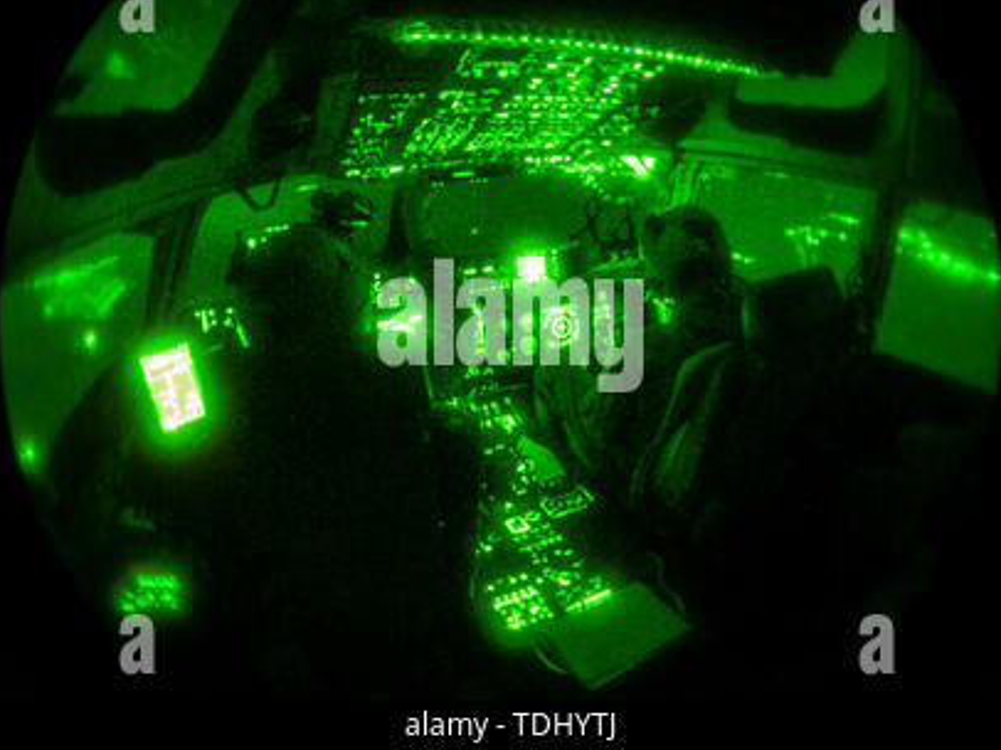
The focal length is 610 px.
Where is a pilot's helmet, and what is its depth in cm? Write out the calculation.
Position in the image: (684, 250)
Opposite edges: (644, 225), (728, 277)
Apparent size = sqrt((728 - 644)^2 + (277 - 225)^2) = 99 px
True size: about 27.4 cm
Depth = focal length * true size / apparent size = 610 * 27.4 / 99 = 168.8 cm
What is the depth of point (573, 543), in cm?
192.1
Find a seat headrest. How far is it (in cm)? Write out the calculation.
Position in the image: (792, 309)
Opposite edges: (743, 326), (839, 292)
Apparent size = sqrt((839 - 743)^2 + (326 - 292)^2) = 102 px
True size: about 25.3 cm
Depth = focal length * true size / apparent size = 610 * 25.3 / 102 = 151.3 cm
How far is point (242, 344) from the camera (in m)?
1.34
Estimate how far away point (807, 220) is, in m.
1.64
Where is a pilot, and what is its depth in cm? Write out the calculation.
Position in the image: (664, 341)
Opposite edges: (575, 469), (721, 225)
Apparent size = sqrt((721 - 575)^2 + (469 - 225)^2) = 284 px
True size: about 82.0 cm
Depth = focal length * true size / apparent size = 610 * 82.0 / 284 = 176.1 cm
